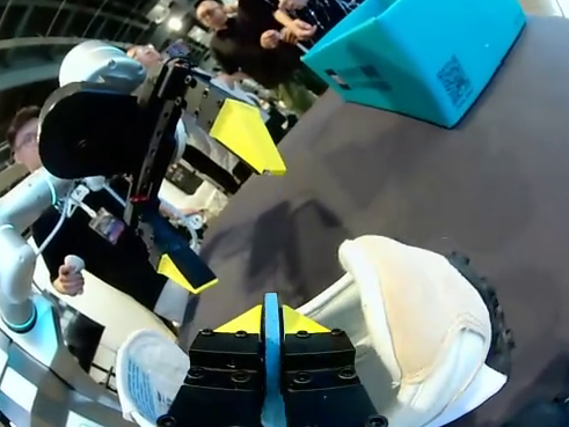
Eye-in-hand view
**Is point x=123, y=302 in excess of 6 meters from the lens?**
no

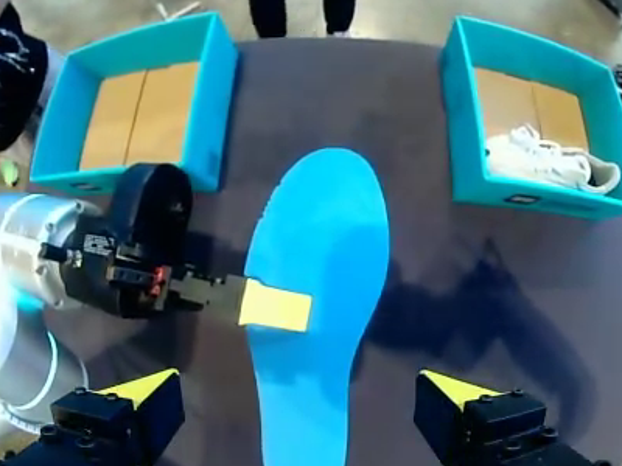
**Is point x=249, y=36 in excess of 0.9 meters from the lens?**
yes

